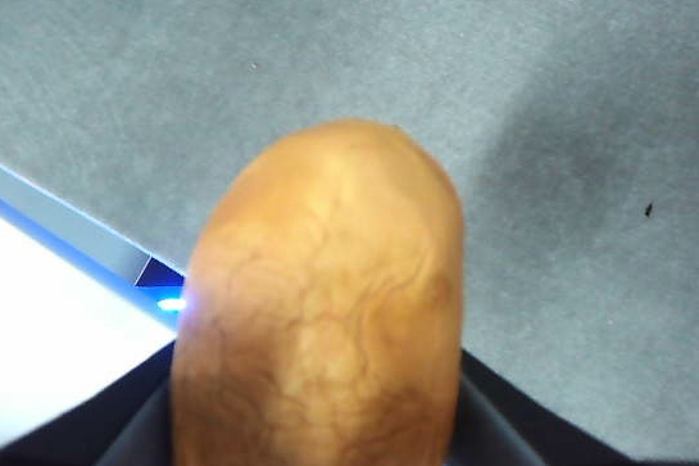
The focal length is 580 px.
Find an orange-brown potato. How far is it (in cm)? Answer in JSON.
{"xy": [316, 366], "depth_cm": 8.4}
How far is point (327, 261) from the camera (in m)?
0.09
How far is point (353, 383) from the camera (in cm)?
8.4
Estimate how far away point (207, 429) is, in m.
0.09
